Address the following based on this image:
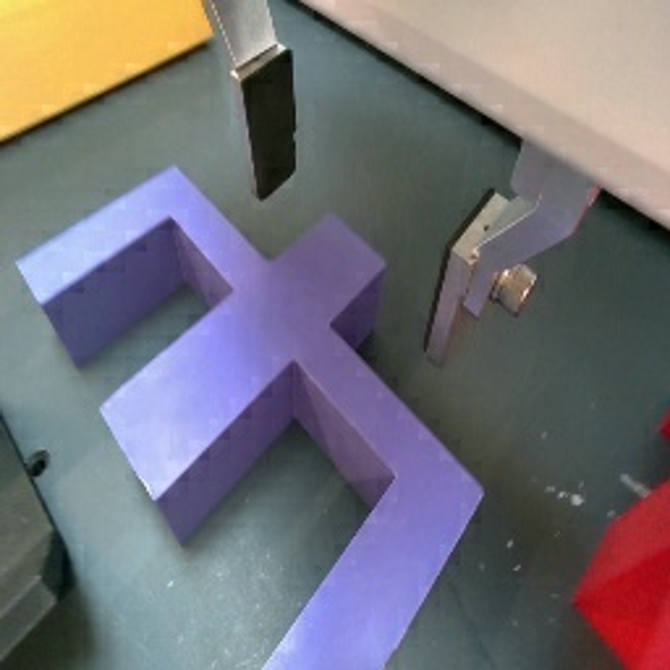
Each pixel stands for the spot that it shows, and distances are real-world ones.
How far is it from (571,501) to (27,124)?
11.93 inches

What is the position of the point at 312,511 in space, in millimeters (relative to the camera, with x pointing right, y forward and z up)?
(-5, 141, -46)

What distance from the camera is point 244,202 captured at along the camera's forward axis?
0.704 ft

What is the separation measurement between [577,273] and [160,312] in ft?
0.655

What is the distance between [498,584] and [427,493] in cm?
4.3

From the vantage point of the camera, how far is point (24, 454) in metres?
0.145

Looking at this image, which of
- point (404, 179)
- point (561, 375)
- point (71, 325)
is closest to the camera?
point (71, 325)

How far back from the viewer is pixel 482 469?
15.1cm

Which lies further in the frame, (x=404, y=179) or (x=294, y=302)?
(x=404, y=179)

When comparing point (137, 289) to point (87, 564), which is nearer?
point (87, 564)

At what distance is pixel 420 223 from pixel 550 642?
0.481ft

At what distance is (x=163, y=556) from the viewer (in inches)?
5.17

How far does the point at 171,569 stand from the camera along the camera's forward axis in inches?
5.10

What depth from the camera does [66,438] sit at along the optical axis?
0.487 ft

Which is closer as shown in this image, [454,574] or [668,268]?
[454,574]

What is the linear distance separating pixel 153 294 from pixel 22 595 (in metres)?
0.102

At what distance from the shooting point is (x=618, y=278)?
7.96 inches

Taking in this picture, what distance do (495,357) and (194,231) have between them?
0.131 meters

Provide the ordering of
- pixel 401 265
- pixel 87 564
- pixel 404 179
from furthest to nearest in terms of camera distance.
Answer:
pixel 404 179 > pixel 401 265 > pixel 87 564

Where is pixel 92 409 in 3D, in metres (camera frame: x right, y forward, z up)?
(-0.089, 0.154, -0.021)

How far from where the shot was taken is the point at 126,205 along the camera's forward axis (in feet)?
0.539

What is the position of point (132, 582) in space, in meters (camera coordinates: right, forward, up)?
(-0.061, 0.127, -0.059)

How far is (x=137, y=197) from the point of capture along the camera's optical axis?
0.167 metres
